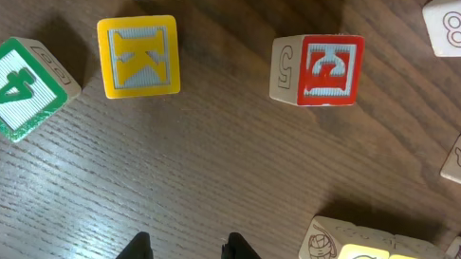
Input: How wide is the yellow-faced cube seen at <138, 38> from the gripper's point of view (mm)? Leave out the unit.
Output: 30
Input: From this vantage point, how far off is the yellow-faced cube seen at <138, 38> (mm)? Leave out the unit.
Output: 118
